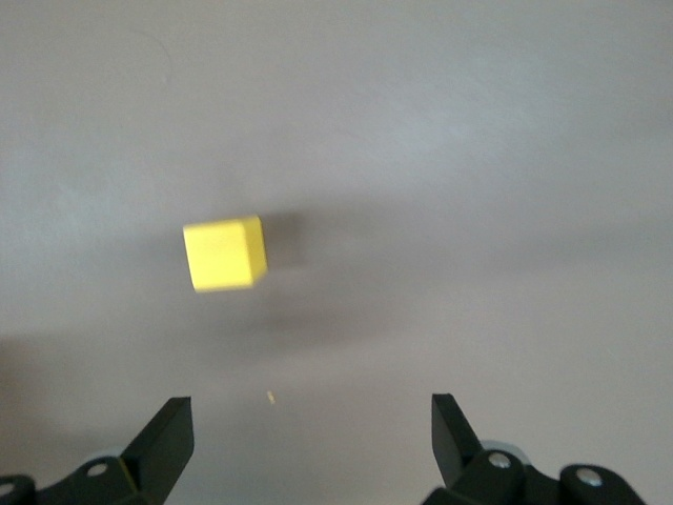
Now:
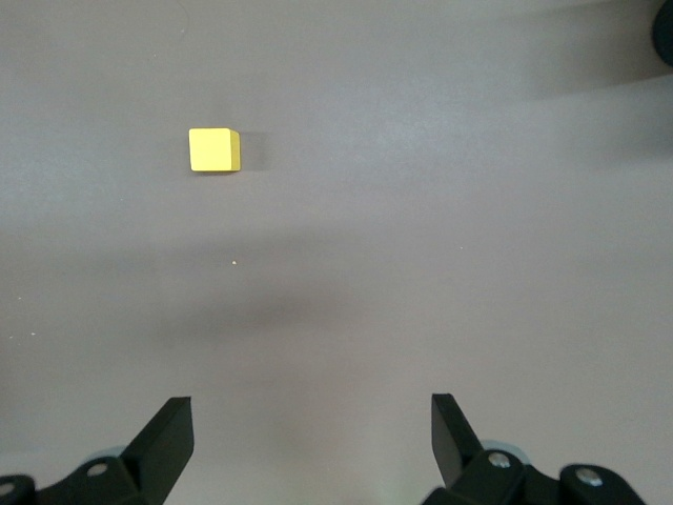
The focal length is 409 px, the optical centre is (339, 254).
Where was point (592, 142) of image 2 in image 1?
out of view
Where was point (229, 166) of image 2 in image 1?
[248, 276]
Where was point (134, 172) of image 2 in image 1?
[123, 281]
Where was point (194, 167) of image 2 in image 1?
[197, 287]
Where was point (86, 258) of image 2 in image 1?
[77, 396]
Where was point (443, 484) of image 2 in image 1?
on the gripper
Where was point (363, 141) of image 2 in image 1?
[443, 210]
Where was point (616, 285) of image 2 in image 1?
out of view
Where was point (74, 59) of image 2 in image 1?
[27, 140]
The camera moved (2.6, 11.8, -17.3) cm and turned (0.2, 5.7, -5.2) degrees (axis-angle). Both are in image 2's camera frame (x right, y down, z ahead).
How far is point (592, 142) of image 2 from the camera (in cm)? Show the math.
Match in image 1: out of view, so can't triangulate
Depth ≈ 53.1 cm
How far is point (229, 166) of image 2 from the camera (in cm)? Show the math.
Match in image 1: (248, 276)
Lens distortion: small
With the camera's turn undone = (248, 276) rotated by (-0.2, -5.7, 5.2) degrees = (202, 268)
Shift in y = 268 - 166 = 102 px
Pixels from centre = 268 - 254 = 14 px
Depth = (focal length * move down - pixels from centre * move ahead) / shift = (409 * 11.8 - 14 * (-17.3)) / 102 = (4826.2 - (-242.2)) / 102 = 5068.4 / 102 = 49.7 cm
